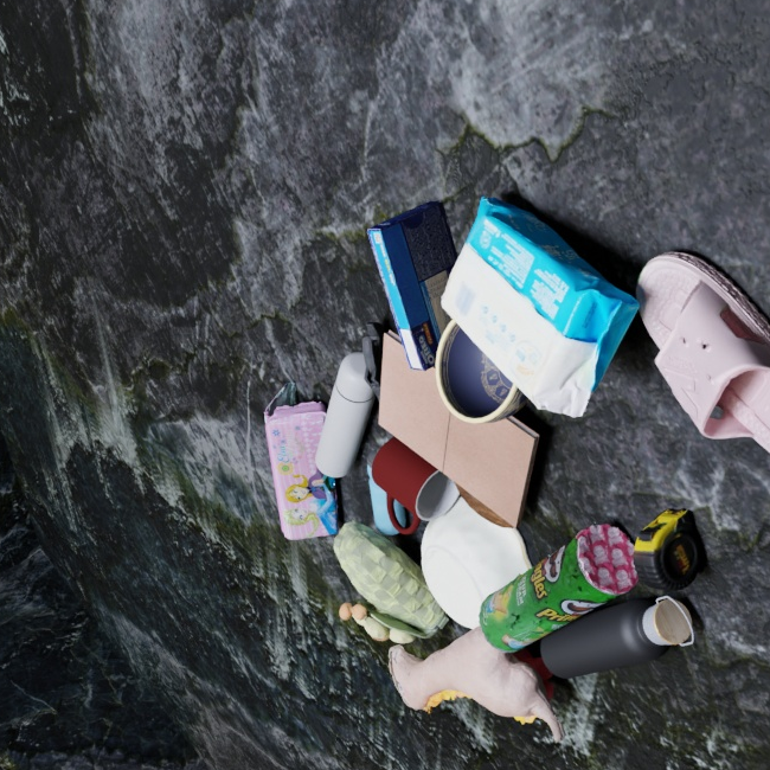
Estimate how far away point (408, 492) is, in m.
1.244
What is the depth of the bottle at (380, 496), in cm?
139.0
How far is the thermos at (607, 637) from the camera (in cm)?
110.5
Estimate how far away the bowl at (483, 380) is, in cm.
105.0
